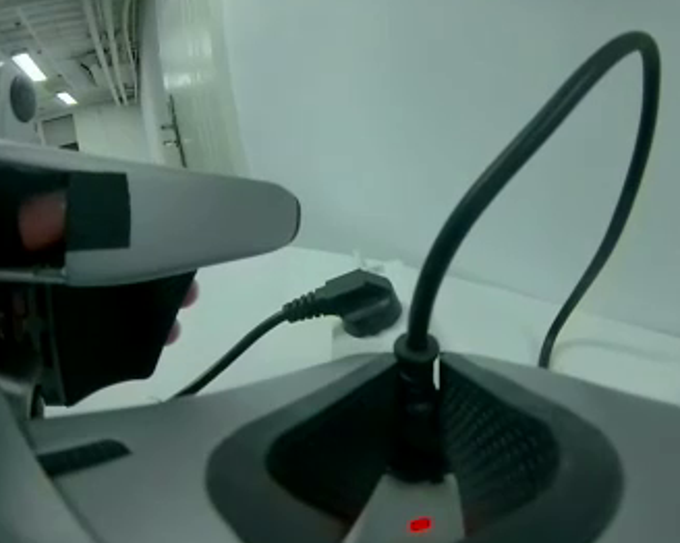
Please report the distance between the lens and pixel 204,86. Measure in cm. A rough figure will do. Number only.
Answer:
61
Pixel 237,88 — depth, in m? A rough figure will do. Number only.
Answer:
0.48
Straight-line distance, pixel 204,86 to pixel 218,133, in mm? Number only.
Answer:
121
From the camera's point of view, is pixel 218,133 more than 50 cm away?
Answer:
yes
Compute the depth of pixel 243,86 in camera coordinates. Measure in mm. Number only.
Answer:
464
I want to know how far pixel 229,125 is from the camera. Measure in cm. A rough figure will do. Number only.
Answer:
56
